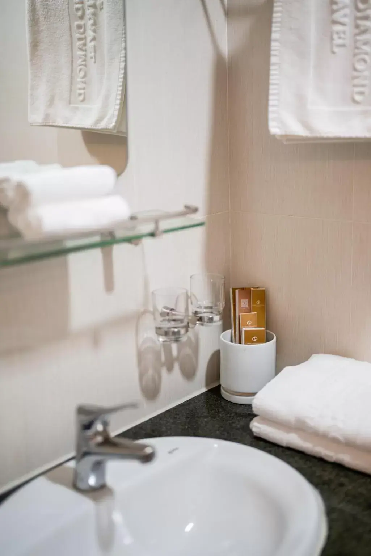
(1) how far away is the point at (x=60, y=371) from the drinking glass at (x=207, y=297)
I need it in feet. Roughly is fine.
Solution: About 1 foot.
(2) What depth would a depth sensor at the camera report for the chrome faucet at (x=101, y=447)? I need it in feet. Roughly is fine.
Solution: About 4 feet.
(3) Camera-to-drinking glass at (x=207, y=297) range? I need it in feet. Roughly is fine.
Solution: About 5 feet.
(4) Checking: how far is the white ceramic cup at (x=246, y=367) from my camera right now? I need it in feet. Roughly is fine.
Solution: About 5 feet.
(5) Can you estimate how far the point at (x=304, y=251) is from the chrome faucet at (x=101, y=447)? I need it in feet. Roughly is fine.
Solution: About 2 feet.
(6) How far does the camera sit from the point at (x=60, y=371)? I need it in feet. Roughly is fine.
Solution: About 5 feet.
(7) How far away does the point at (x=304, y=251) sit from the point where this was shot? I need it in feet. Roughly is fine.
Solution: About 5 feet.
